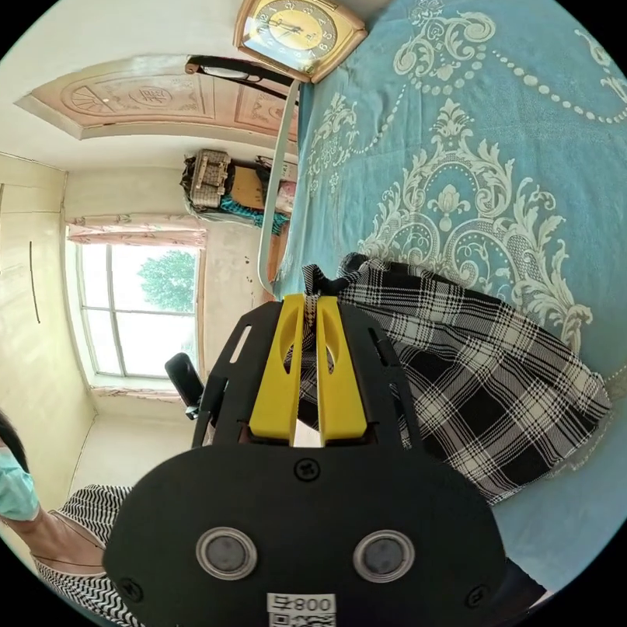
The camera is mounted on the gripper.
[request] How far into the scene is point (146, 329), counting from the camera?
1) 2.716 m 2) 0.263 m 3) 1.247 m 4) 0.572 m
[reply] 1
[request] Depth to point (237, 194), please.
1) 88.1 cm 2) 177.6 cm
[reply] 2
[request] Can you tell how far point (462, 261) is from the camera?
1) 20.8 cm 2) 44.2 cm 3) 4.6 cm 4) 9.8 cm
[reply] 1
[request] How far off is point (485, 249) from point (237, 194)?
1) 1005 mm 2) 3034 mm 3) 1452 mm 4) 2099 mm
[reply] 4
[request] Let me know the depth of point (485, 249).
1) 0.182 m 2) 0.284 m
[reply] 1
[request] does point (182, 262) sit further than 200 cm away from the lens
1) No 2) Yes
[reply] 2
